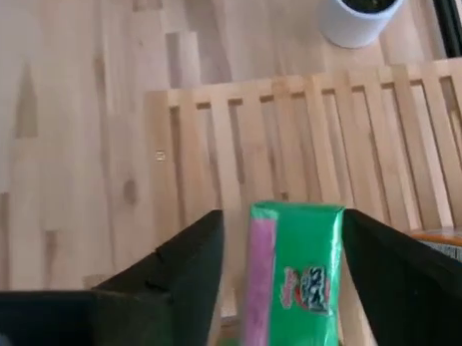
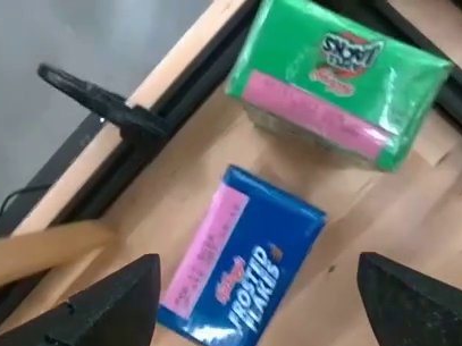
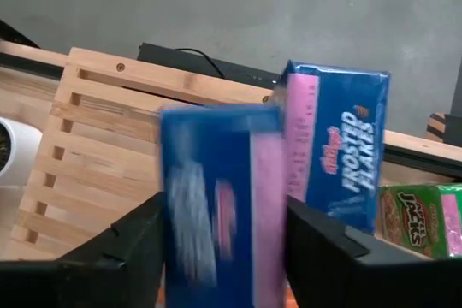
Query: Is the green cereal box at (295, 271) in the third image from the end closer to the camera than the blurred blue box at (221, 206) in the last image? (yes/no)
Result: no
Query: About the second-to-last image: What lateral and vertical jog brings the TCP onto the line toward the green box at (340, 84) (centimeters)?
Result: 3.0 right; 5.0 up
